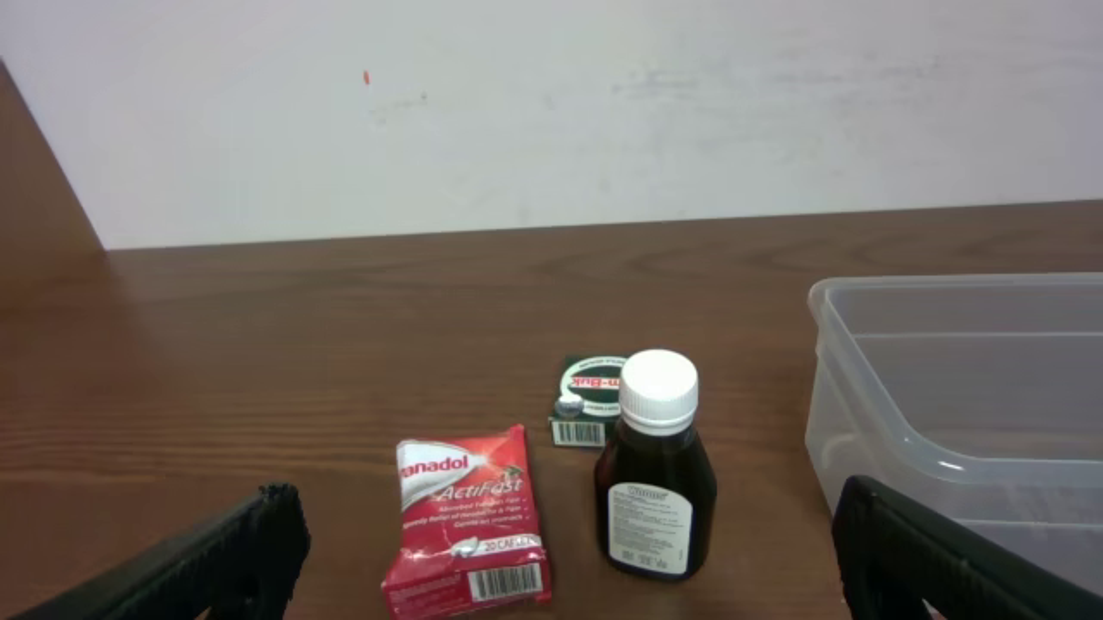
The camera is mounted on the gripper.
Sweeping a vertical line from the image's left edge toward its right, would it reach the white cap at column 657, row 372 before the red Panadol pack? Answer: No
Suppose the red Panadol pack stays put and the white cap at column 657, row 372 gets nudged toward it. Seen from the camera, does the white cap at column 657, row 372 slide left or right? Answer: Left
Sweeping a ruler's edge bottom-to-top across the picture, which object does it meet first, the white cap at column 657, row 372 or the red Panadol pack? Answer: The red Panadol pack
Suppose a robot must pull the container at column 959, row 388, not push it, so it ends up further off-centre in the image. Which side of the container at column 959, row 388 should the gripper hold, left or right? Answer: Right
